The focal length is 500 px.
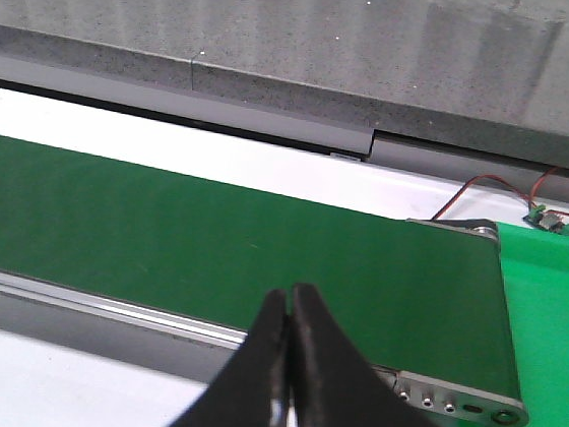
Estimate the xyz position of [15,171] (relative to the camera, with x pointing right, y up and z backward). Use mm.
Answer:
(-234, 37, -439)

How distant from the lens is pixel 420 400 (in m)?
0.32

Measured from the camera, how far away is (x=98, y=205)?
0.41 metres

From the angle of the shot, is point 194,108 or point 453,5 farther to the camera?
point 453,5

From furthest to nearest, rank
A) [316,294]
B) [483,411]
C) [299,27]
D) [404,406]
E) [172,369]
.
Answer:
[299,27]
[172,369]
[483,411]
[316,294]
[404,406]

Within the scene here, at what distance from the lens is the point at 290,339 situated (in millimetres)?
92

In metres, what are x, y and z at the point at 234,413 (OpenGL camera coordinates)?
(-0.007, -0.026, -0.068)

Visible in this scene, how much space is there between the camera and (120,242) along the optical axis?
1.260 ft

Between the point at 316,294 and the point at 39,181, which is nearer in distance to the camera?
the point at 316,294

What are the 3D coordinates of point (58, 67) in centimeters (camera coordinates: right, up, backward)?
(-28.6, 18.5, -63.2)

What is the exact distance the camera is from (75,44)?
604 mm

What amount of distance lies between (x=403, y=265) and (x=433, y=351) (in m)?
0.08

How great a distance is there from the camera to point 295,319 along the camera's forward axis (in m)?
0.10

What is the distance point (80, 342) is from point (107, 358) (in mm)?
23

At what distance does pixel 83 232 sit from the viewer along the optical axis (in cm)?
38.9

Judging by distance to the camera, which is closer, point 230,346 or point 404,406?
point 404,406

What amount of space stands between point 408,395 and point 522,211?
336mm

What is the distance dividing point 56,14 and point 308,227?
1.592 feet

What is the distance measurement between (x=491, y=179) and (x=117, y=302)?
0.45 m

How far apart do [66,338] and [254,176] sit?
272 millimetres

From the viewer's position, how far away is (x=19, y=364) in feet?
1.25

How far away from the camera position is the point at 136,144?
61.1 centimetres

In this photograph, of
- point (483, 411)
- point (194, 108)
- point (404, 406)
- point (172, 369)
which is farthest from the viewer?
point (194, 108)
